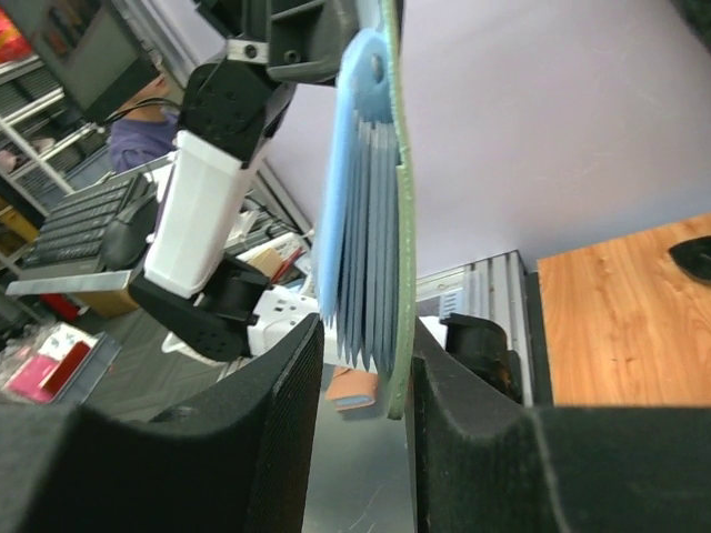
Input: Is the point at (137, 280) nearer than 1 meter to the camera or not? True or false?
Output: True.
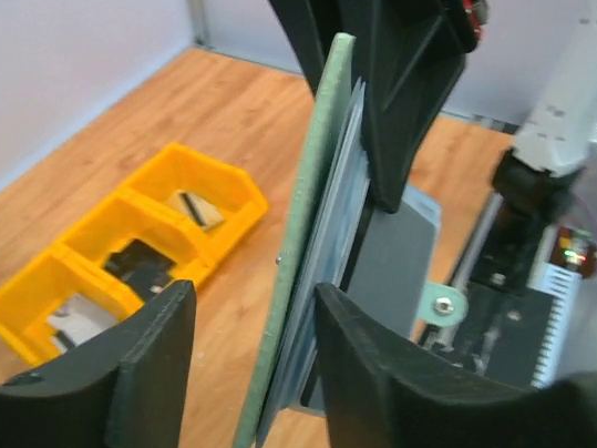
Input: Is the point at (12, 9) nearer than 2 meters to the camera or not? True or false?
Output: True.
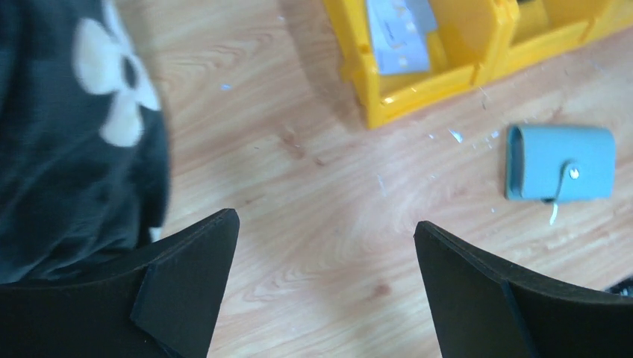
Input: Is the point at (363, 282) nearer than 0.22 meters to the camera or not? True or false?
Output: False.
